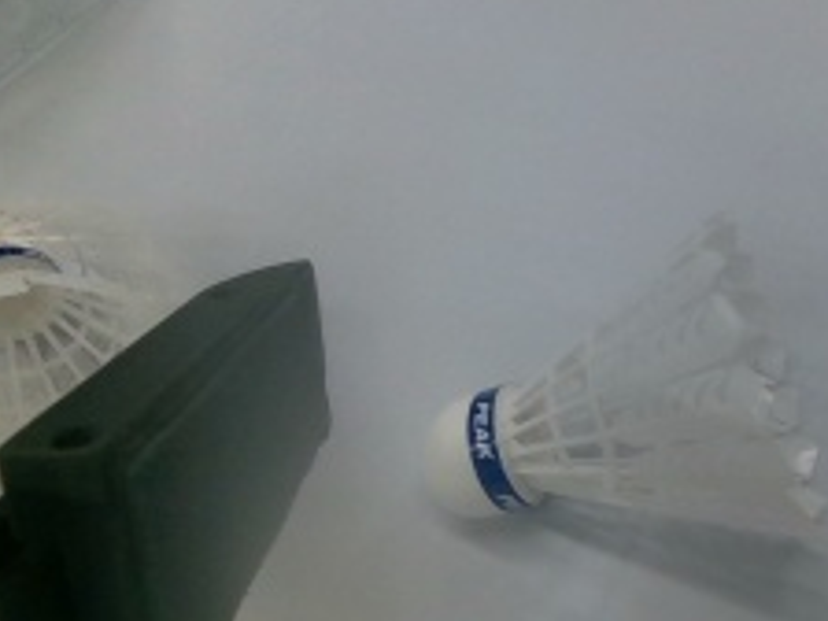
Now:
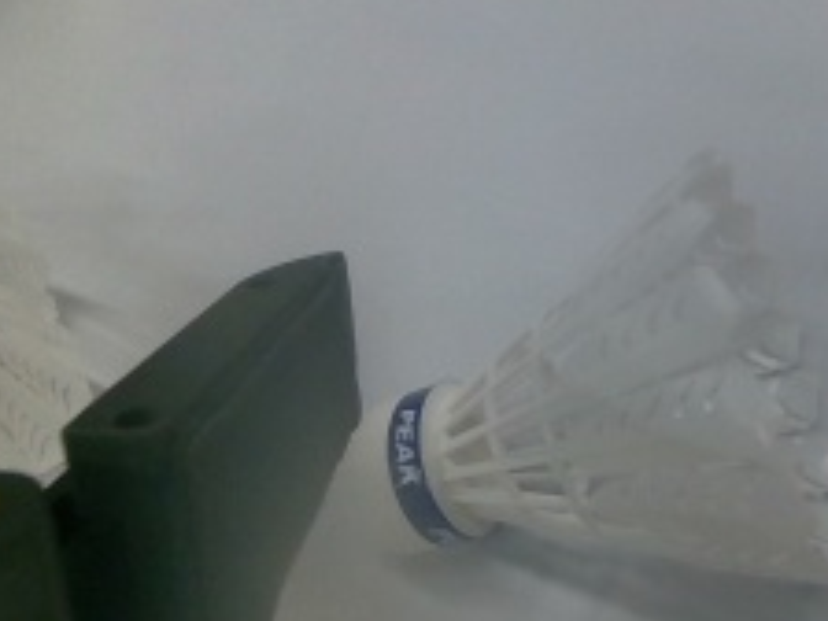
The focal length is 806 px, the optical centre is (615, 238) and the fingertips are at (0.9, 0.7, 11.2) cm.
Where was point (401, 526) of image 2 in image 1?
[472, 494]
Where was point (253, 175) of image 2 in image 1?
[333, 212]
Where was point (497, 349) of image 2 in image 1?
[555, 357]
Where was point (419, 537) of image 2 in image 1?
[487, 502]
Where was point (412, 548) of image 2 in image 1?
[477, 514]
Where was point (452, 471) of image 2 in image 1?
[518, 449]
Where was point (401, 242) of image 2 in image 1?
[460, 272]
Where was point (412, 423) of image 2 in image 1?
[486, 412]
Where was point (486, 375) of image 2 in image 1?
[546, 377]
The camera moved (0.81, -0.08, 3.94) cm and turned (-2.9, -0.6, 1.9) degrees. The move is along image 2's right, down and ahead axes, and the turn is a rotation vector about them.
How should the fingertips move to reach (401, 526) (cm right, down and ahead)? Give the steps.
In image 1: (472, 494)
Lens distortion: small
Without the rotation = (472, 494) rotated by (2.9, 0.6, -1.9) degrees = (490, 454)
Disparity in x = 490 - 401 = 89 px
Pixels from centre = 490 - 615 = -125 px
Depth = (focal length × move right - pixels from centre × move ahead) / disparity = (806 × 0.81 - (-125) × 3.94) / 89 = (652.86 - (-492.5)) / 89 = 1145.36 / 89 = 12.9 cm
Right of the camera = (x - centre x) × depth / focal length = (401 - 615) × 12.9 / 806 = -3.4 cm
Down from the camera = (y - centre y) × depth / focal length = (526 - 238) × 12.9 / 806 = 4.6 cm
Offset = (right, down, depth) - fingertips = (-3.4, 4.6, 12.9) - (0.9, 0.7, 11.2) = (-4.3, 3.9, 1.7) cm
Between the fingers? no
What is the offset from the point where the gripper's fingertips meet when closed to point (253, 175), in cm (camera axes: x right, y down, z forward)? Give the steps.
In image 1: (333, 212)
Lens distortion: small
Without the rotation = (333, 212) rotated by (2.9, 0.6, -1.9) degrees = (340, 180)
Disparity in x = 340 - 253 = 87 px
Pixels from centre = 340 - 615 = -275 px
Depth = (focal length × move right - pixels from centre × move ahead) / disparity = (806 × 0.81 - (-275) × 3.94) / 87 = (652.86 - (-1083.5)) / 87 = 1736.36 / 87 = 20.0 cm
Right of the camera = (x - centre x) × depth / focal length = (253 - 615) × 20.0 / 806 = -9.0 cm
Down from the camera = (y - centre y) × depth / focal length = (175 - 238) × 20.0 / 806 = -1.6 cm
Offset = (right, down, depth) - fingertips = (-9.0, -1.6, 20.0) - (0.9, 0.7, 11.2) = (-9.9, -2.3, 8.8) cm
Between the fingers? no
